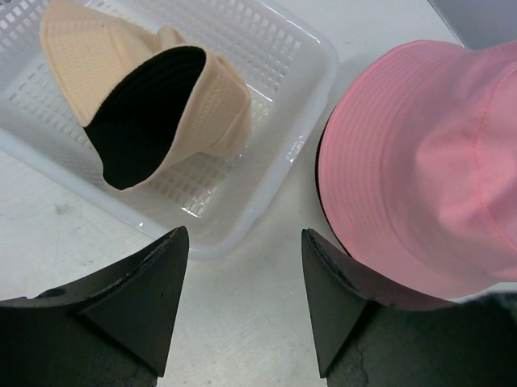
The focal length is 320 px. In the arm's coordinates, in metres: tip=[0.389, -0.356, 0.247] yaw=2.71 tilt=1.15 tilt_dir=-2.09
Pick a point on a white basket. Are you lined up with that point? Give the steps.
White basket: at (211, 195)
Going straight down, the gripper lands at: (223, 253)
Error right in the image ~ -0.009 m
Error up in the image ~ 0.075 m
Image right, in the arm's axes = (cos(yaw), sin(yaw)) = (cos(2.71), sin(2.71)) = (-0.908, 0.418)
Image up, in the arm's axes = (-sin(yaw), cos(yaw)) = (-0.418, -0.908)
Move = error right * image right + error up * image up = -0.009 * (-0.908, 0.418) + 0.075 * (-0.418, -0.908) = (-0.023, -0.072) m
Target = tip + move = (0.389, -0.356) + (-0.023, -0.072) = (0.366, -0.428) m
Length of the move = sqrt((-0.023)**2 + (-0.072)**2) = 0.076 m
Lined up (within 0.02 m)? 0.076 >= 0.02, so no
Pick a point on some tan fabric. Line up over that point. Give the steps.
Tan fabric: at (92, 47)
Going straight down, the gripper lands at: (223, 253)
Error right in the image ~ -0.126 m
Error up in the image ~ 0.178 m
Image right, in the arm's axes = (cos(yaw), sin(yaw)) = (cos(2.71), sin(2.71)) = (-0.908, 0.418)
Image up, in the arm's axes = (-sin(yaw), cos(yaw)) = (-0.418, -0.908)
Move = error right * image right + error up * image up = -0.126 * (-0.908, 0.418) + 0.178 * (-0.418, -0.908) = (0.040, -0.214) m
Target = tip + move = (0.389, -0.356) + (0.040, -0.214) = (0.429, -0.570) m
Length of the move = sqrt(0.040**2 + (-0.214)**2) = 0.218 m
Lined up before moving (within 0.02 m)? 0.218 >= 0.02, so no
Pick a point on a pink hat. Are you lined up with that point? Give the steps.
Pink hat: at (417, 168)
Going straight down, the gripper lands at: (223, 253)
Error right in the image ~ 0.129 m
Error up in the image ~ 0.057 m
Image right, in the arm's axes = (cos(yaw), sin(yaw)) = (cos(2.71), sin(2.71)) = (-0.908, 0.418)
Image up, in the arm's axes = (-sin(yaw), cos(yaw)) = (-0.418, -0.908)
Move = error right * image right + error up * image up = 0.129 * (-0.908, 0.418) + 0.057 * (-0.418, -0.908) = (-0.141, 0.002) m
Target = tip + move = (0.389, -0.356) + (-0.141, 0.002) = (0.248, -0.354) m
Length of the move = sqrt((-0.141)**2 + 0.002**2) = 0.141 m
Lined up (within 0.02 m)? 0.141 >= 0.02, so no
